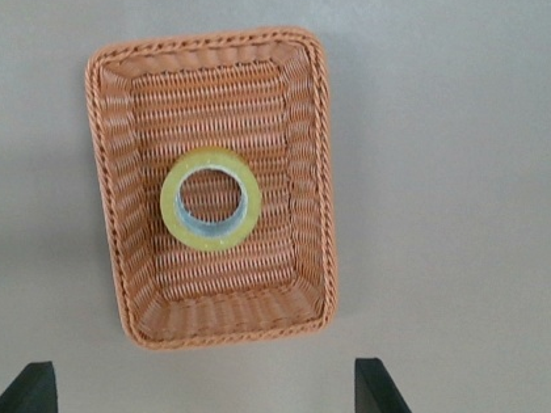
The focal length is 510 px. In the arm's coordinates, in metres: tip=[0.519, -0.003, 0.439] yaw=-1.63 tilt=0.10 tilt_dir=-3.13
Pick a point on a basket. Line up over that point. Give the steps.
Basket: pixel (127, 260)
Spot straight below the gripper: (223, 159)
Gap right in the image ≈ -0.107 m
Gap up in the image ≈ -0.106 m
Image right, in the arm's axes = (cos(yaw), sin(yaw)) = (cos(-1.63), sin(-1.63)) = (-0.059, -0.998)
Image up, in the arm's axes = (-sin(yaw), cos(yaw)) = (0.998, -0.059)
Move = gap right × image right + gap up × image up = -0.107 × (-0.059, -0.998) + (-0.106) × (0.998, -0.059) = (-0.099, 0.113) m
Goal = tip + move = (0.519, -0.003) + (-0.099, 0.113) = (0.420, 0.110) m
Distance to move = √((-0.099)² + 0.113²) = 0.150 m
Lined up already (within 0.02 m)? 0.150 ≥ 0.02, so no
